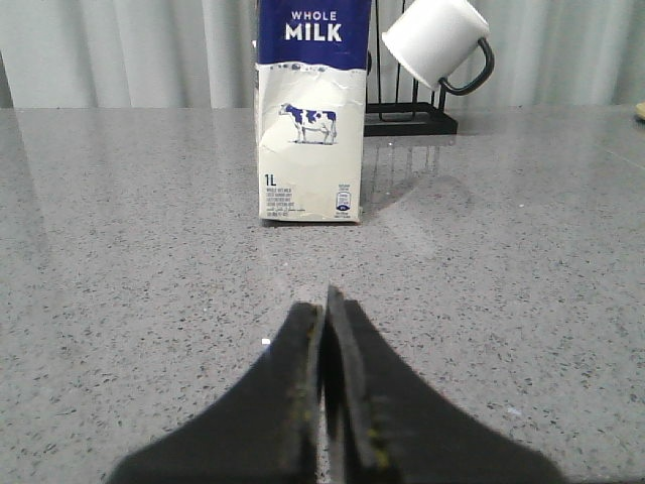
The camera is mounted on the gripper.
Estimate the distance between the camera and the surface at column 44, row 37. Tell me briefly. About 27.6 inches.
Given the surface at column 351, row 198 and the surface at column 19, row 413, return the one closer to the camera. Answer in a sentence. The surface at column 19, row 413 is in front.
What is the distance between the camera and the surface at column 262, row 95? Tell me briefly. 12.8 inches or so.
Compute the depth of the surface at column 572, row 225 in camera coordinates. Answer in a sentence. I'd estimate 14.5 inches.
